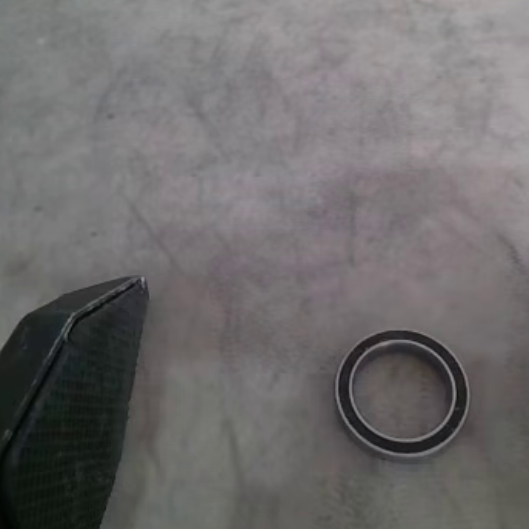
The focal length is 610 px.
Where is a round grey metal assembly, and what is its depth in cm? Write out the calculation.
Location: (422, 346)
Endpoints: (336, 395), (468, 395)
Size in pixels = 468 - 336 = 132 px
Physical size ~ 2.1 cm
Distance from the camera = focal length * physical size / size in pixels = 610 * 2.1 / 132 = 9.7 cm
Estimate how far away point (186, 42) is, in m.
0.14
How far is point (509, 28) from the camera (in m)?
0.14
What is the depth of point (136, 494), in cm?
9.1
